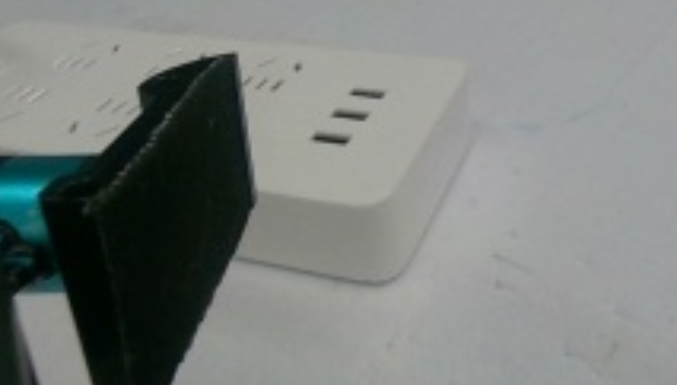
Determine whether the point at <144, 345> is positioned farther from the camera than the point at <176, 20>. no
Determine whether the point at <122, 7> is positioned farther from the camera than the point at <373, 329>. yes
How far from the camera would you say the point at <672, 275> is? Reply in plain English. The distance between the lens and the point at <672, 275> is 187 mm.
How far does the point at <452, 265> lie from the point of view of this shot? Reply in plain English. In camera coordinates, the point at <452, 265> has a depth of 206 mm.
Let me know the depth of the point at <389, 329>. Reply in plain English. In this image, the depth of the point at <389, 329> is roughly 190 mm.
